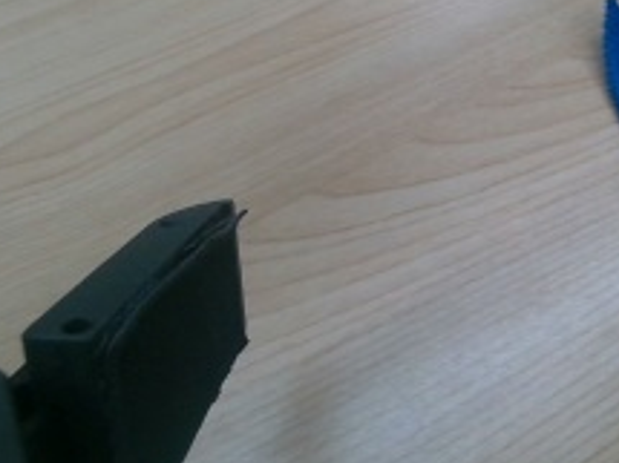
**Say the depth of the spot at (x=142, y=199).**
Somewhere near 16.6 cm.

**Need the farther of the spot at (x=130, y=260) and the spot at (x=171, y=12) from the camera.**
The spot at (x=171, y=12) sits farther back.

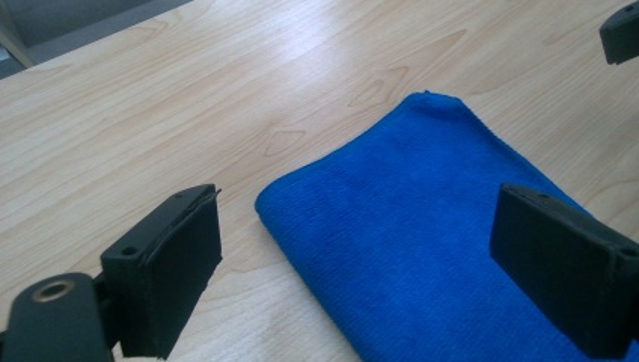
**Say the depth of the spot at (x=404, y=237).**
Somewhere near 17.7 cm.

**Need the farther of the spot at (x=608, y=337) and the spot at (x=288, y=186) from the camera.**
The spot at (x=288, y=186) sits farther back.

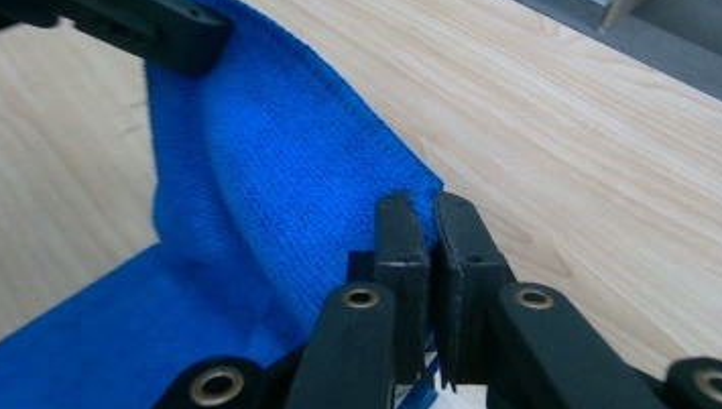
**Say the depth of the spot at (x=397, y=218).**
Somewhere near 8.9 cm.

